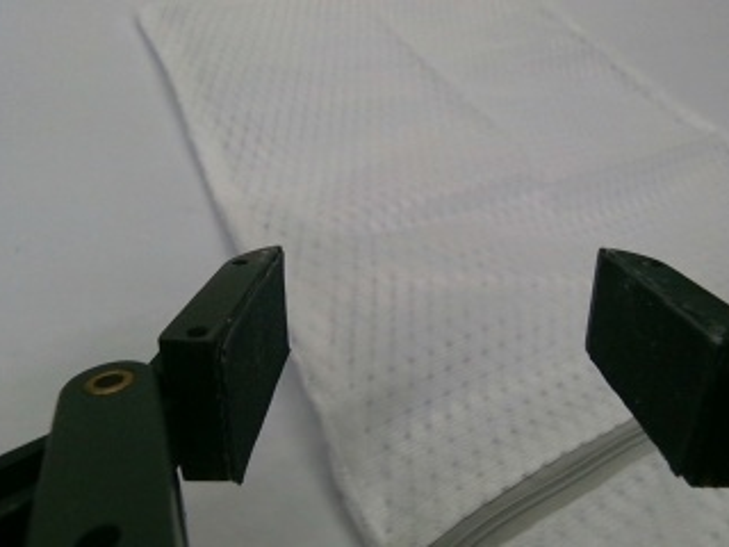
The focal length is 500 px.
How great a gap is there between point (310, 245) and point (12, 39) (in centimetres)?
19.5

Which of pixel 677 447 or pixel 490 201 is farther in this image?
pixel 490 201

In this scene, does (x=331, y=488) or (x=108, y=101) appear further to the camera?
(x=108, y=101)

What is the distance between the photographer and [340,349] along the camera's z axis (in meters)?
0.162

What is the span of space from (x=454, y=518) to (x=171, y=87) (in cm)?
22.4

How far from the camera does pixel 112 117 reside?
224 millimetres

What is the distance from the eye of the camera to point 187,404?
0.073 m

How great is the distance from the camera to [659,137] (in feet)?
0.909

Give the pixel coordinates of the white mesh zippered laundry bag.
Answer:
(500, 229)

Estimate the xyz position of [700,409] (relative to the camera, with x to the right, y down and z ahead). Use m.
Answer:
(0.051, 0.020, 0.071)

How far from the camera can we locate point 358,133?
23.9 centimetres

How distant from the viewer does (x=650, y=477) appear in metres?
0.151

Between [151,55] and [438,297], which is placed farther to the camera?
[151,55]

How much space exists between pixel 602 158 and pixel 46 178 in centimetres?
25.7

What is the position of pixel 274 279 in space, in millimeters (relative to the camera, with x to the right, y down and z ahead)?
(-17, 1, 96)

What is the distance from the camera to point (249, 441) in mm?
82

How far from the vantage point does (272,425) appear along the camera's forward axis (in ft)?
0.483

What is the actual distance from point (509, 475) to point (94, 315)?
13.9 cm
